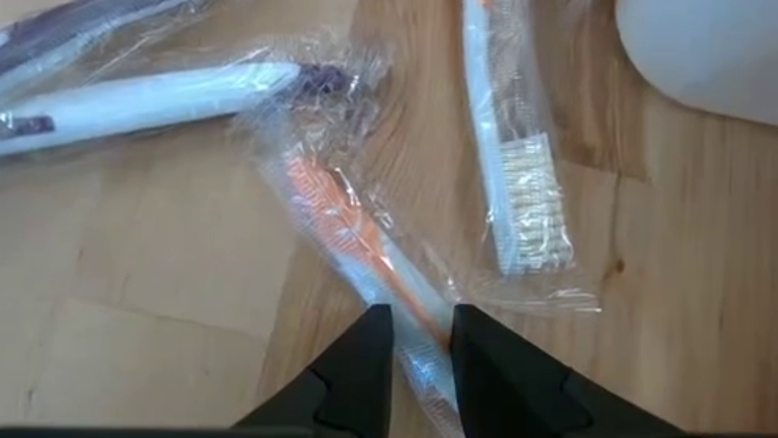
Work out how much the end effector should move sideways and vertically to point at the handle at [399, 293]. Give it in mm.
6 mm left; 7 mm up
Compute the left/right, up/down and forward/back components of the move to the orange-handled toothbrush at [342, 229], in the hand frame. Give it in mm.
18 mm left; 19 mm up; 7 mm forward
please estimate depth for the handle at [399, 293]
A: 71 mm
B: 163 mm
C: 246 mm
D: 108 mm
D
